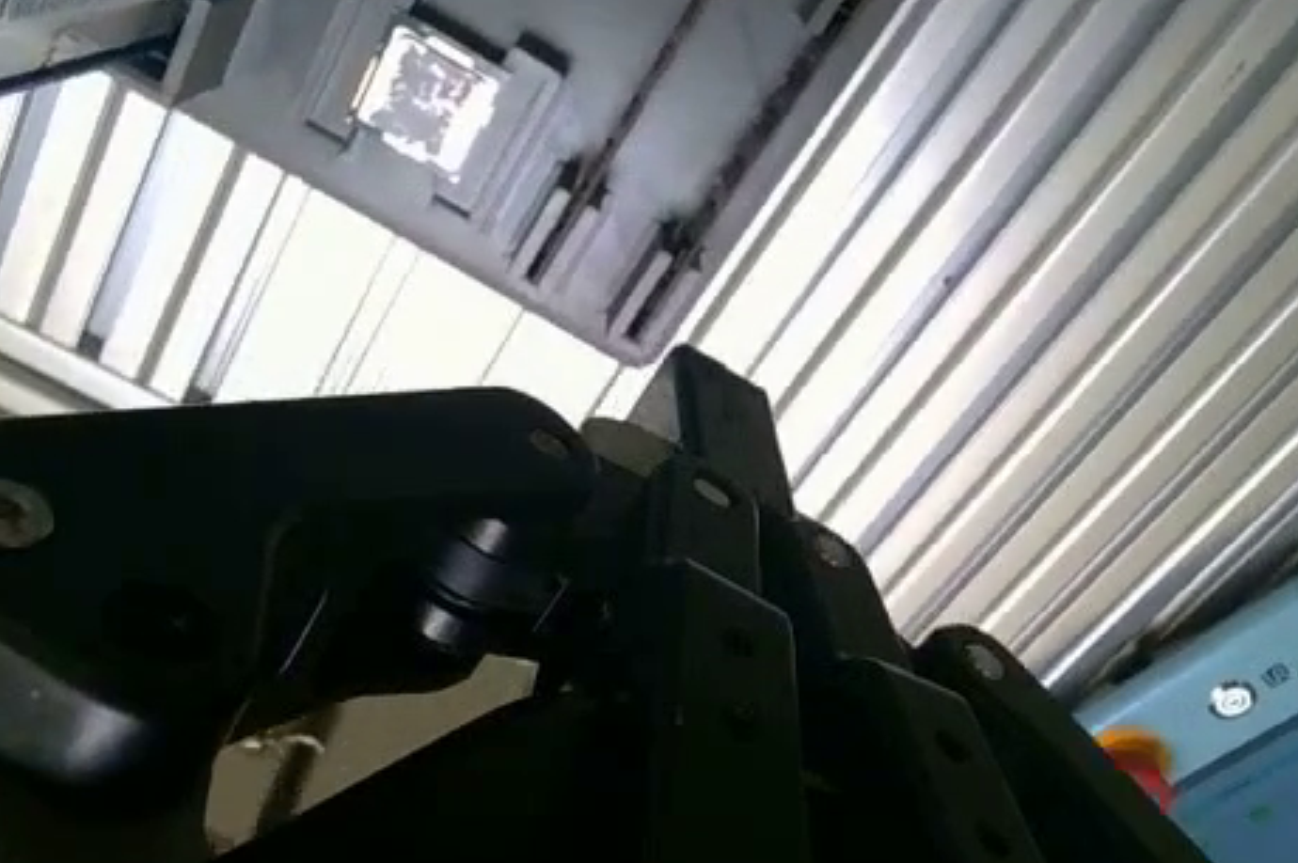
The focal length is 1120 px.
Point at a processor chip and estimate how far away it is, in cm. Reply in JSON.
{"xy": [427, 94], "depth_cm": 32.3}
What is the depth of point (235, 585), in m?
0.076
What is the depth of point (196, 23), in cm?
29.1
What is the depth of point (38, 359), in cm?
38.8
